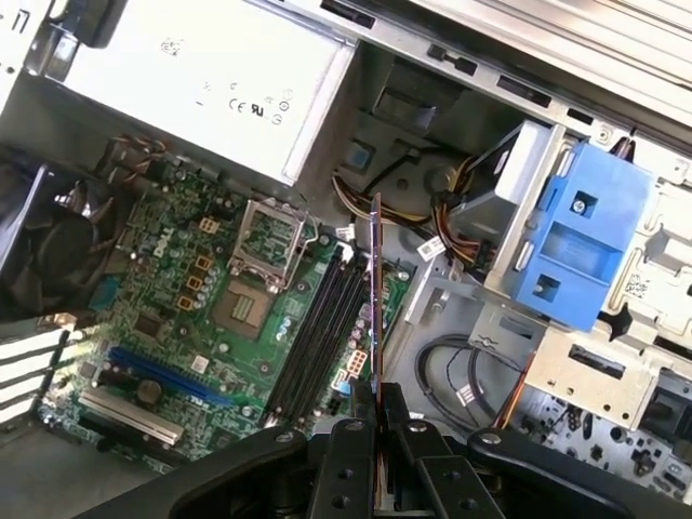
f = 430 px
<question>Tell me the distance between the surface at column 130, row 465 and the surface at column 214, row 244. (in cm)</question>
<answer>20.1</answer>
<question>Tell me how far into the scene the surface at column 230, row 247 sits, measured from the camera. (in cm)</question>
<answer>35.6</answer>
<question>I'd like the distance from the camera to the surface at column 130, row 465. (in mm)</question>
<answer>358</answer>
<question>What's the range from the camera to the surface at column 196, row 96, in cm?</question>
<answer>21.3</answer>
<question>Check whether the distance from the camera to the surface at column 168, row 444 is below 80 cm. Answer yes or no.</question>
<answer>Yes.</answer>
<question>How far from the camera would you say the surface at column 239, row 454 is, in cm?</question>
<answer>9.8</answer>
